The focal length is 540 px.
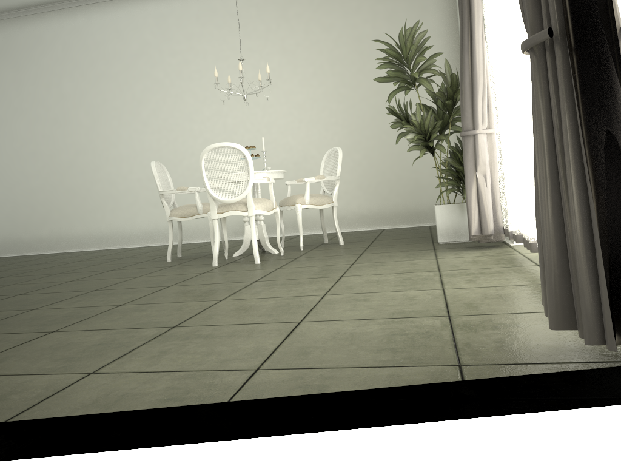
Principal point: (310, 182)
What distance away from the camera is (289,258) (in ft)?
15.7

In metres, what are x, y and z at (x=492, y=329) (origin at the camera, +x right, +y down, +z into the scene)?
(0.65, 0.52, 1.91)

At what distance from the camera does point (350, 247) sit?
5.33m

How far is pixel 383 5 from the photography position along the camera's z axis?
758cm

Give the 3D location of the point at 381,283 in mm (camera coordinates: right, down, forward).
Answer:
(408, 579, 3062)

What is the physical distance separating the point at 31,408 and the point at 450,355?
48.5 inches

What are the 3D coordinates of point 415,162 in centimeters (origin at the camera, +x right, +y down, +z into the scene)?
(147, -27, 747)

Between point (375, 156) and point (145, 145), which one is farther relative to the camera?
point (145, 145)

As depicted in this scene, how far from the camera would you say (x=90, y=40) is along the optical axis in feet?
28.0

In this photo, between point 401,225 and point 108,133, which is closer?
point 401,225

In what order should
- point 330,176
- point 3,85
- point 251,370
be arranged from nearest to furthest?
point 251,370, point 330,176, point 3,85

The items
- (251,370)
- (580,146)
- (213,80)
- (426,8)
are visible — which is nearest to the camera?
(580,146)

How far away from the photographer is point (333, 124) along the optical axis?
7706 millimetres

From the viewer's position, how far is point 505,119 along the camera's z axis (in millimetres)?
3606

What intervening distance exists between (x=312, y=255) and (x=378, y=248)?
2.05 ft

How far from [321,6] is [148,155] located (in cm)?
345

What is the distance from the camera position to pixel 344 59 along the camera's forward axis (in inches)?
302

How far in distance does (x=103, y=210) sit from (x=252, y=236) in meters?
4.69

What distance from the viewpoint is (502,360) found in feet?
5.16

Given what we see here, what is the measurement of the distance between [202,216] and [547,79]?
14.0ft

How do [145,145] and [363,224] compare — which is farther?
[145,145]

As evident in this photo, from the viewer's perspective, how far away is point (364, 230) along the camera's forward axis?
7.49m

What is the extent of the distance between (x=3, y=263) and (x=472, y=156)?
6355 mm
